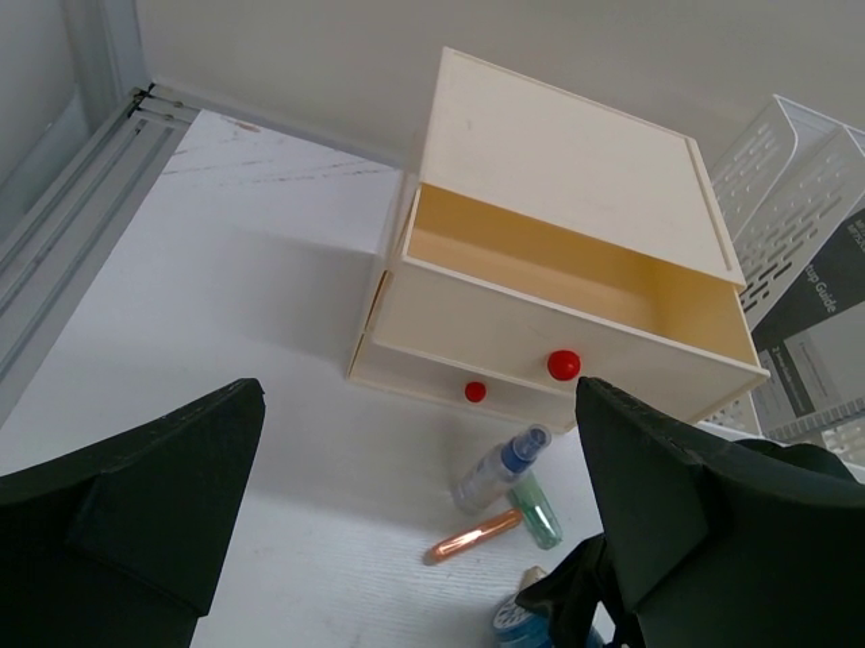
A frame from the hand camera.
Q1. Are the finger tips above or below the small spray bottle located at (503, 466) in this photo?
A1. Above.

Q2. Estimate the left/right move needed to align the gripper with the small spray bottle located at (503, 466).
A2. Right 5.5 cm.

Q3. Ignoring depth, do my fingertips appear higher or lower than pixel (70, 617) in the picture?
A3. Higher.

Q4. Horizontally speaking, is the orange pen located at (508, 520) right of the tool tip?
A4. Yes.

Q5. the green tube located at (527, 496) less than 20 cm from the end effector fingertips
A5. No.

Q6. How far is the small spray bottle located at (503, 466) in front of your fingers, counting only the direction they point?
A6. 8.5 cm.

